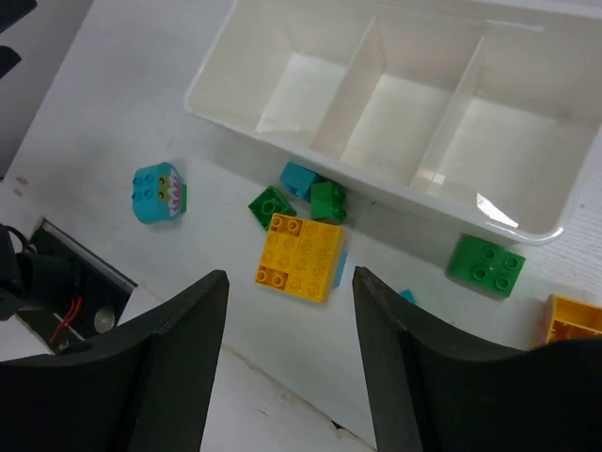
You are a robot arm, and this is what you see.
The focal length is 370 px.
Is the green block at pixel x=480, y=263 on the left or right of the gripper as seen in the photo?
Right
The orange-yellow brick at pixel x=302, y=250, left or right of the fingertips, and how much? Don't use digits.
Right by five millimetres
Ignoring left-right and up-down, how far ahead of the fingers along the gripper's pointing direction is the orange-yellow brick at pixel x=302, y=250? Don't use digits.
One hundred four millimetres
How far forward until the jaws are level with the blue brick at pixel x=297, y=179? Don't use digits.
One hundred sixty-six millimetres
